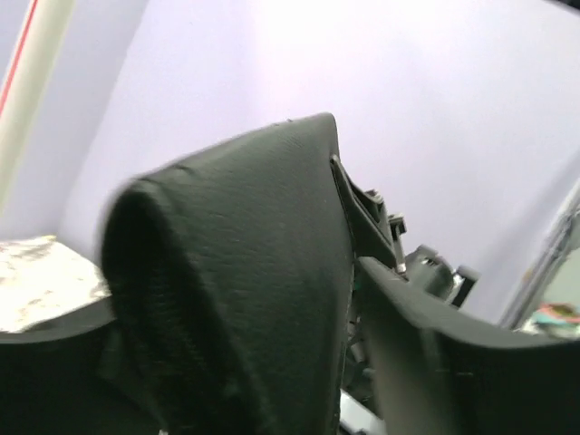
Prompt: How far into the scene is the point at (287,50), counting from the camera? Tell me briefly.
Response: 0.777 meters or so.

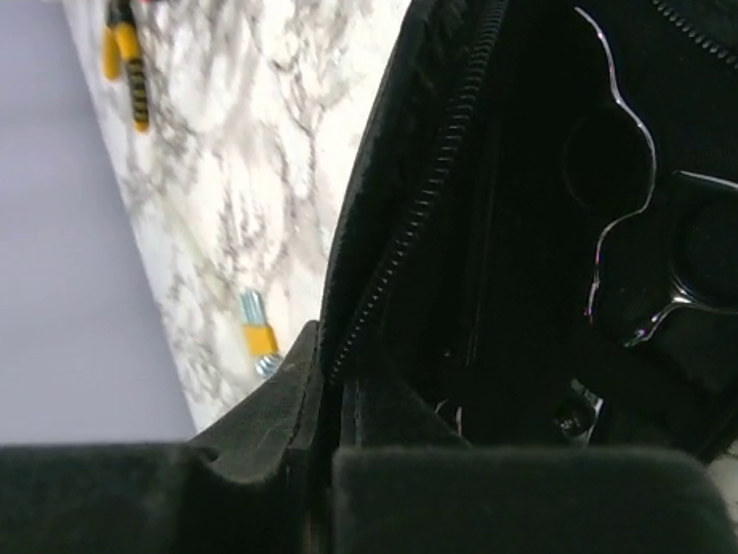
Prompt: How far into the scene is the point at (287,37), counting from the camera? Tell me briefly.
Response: 0.272 meters or so.

